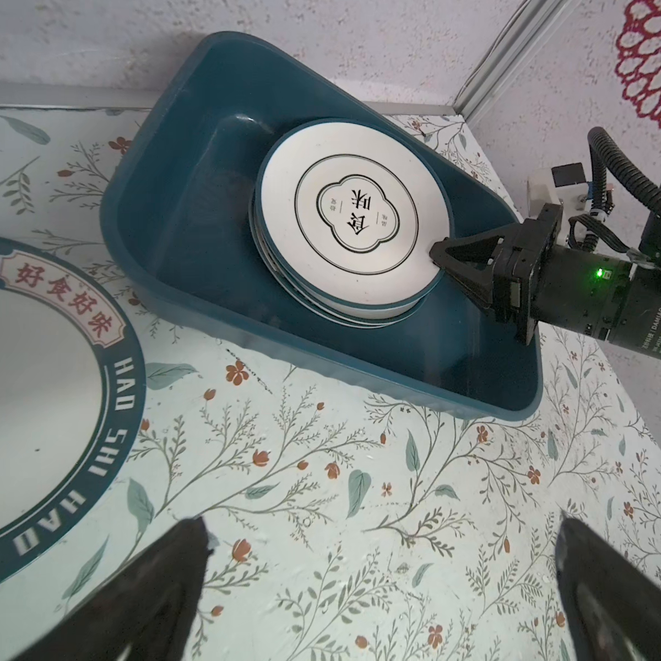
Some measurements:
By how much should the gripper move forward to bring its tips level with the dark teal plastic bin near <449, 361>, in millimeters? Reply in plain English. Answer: Projected onto the approach axis, the distance from the fingertips to the dark teal plastic bin near <449, 361> comes to 265 millimeters.
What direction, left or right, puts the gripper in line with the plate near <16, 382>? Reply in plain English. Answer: In the photo, the plate near <16, 382> is found to the left of the gripper.
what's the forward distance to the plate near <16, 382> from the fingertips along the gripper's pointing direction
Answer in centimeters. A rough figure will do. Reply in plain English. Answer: Depth-wise, along the approach, the plate near <16, 382> lies in front of the fingers by 12 centimeters.
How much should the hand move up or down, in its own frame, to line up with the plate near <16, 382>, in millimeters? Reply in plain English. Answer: The up/down move of the end effector in its own frame that lines it up with the plate near <16, 382> is 33 millimeters down.
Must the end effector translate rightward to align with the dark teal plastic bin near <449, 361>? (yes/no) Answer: yes
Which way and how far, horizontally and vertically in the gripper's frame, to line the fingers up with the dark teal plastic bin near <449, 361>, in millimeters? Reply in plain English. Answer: Aligning the claw with the dark teal plastic bin near <449, 361> in the gripper's frame takes 76 millimeters to the right and 113 millimeters down.
